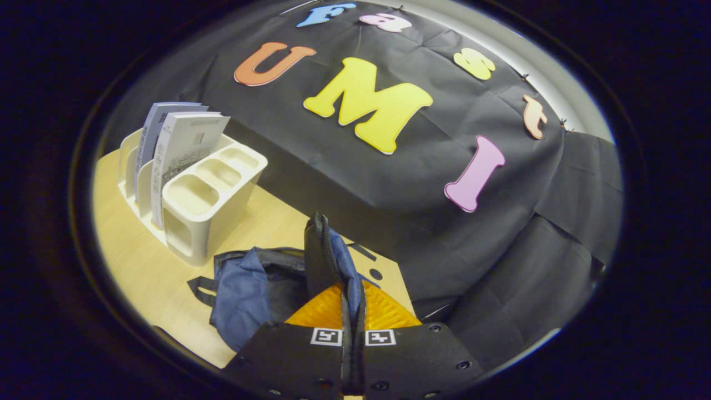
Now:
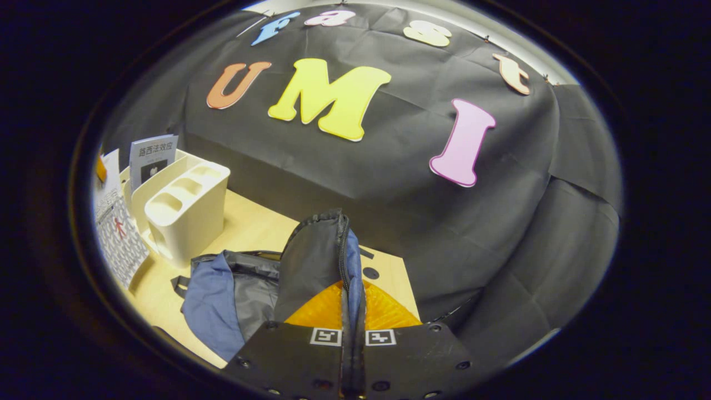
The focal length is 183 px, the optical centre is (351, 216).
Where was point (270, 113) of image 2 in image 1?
[305, 104]
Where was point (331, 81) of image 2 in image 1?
[377, 89]
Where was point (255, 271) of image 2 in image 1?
[290, 271]
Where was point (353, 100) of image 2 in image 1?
[394, 115]
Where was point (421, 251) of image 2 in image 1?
[415, 259]
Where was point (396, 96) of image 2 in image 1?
[431, 120]
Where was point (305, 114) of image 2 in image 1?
[344, 116]
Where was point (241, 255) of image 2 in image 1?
[271, 253]
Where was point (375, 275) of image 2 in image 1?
[379, 277]
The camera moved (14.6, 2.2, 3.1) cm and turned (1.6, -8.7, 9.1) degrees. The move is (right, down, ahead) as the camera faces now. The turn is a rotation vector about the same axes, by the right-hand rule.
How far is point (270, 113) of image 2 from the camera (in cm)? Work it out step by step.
Match in image 1: (305, 104)
Lens distortion: too large to triangulate
Depth by eye ~ 50.4 cm
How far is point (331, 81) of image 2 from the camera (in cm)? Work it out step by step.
Match in image 1: (377, 89)
Lens distortion: too large to triangulate
Depth by eye ~ 43.9 cm
